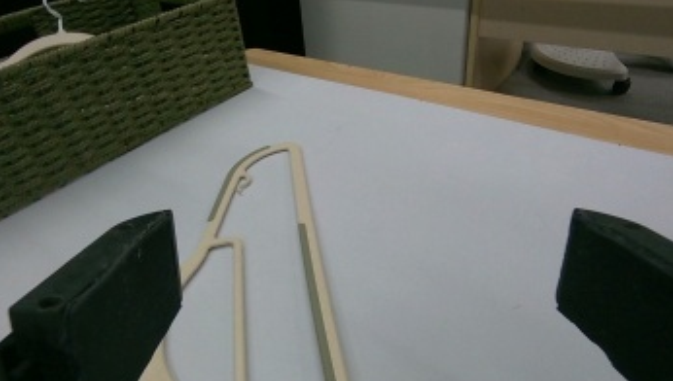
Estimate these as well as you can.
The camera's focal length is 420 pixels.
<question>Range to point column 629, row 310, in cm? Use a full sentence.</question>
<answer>The camera sees point column 629, row 310 at a depth of 7.7 cm.</answer>
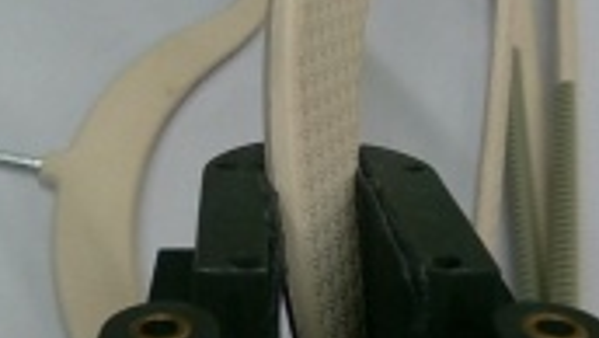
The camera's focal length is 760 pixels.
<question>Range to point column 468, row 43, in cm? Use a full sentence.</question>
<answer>The camera sees point column 468, row 43 at a depth of 24.3 cm.</answer>
